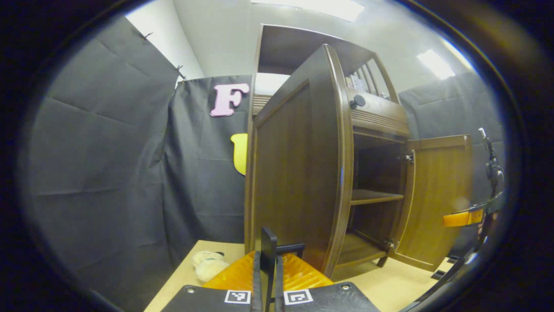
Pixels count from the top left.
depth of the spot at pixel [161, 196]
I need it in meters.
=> 0.417 m
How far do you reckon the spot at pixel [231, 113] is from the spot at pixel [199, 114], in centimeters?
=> 12.1 cm
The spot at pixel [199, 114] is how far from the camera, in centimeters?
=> 52.6 cm
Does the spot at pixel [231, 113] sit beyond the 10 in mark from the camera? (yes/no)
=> yes
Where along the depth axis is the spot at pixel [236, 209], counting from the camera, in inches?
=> 18.4 in
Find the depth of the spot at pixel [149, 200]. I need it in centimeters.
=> 36.5 cm
